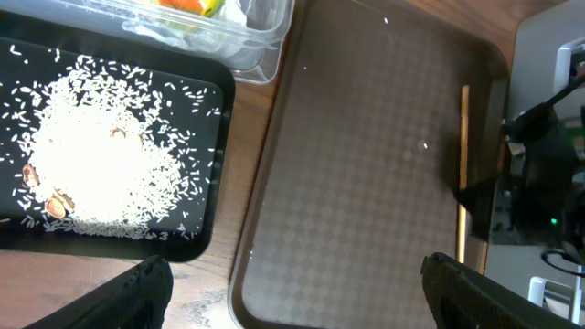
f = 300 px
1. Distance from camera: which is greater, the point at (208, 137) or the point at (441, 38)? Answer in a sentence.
Comparing the point at (441, 38) and the point at (208, 137), the more distant object is the point at (441, 38).
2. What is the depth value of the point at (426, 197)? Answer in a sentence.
In camera coordinates, the point at (426, 197) has a depth of 37.4cm.
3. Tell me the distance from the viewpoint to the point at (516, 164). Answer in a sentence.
In this image, the depth of the point at (516, 164) is roughly 39.1cm.
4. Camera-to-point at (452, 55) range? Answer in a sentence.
The image puts the point at (452, 55) at a depth of 39.4cm.
